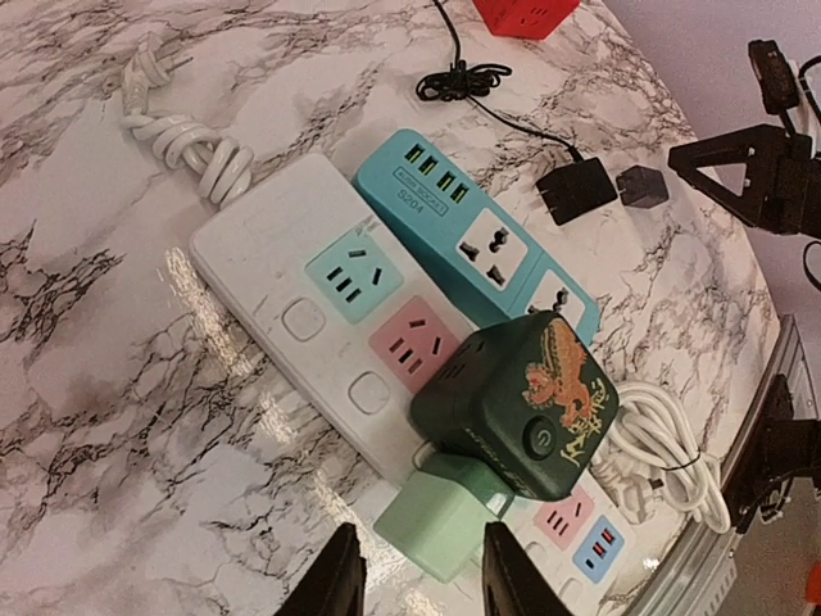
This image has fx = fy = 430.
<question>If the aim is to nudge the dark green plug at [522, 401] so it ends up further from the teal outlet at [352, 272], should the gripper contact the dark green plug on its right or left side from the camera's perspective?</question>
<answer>left</answer>
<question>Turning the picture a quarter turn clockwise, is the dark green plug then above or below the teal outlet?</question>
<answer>below</answer>
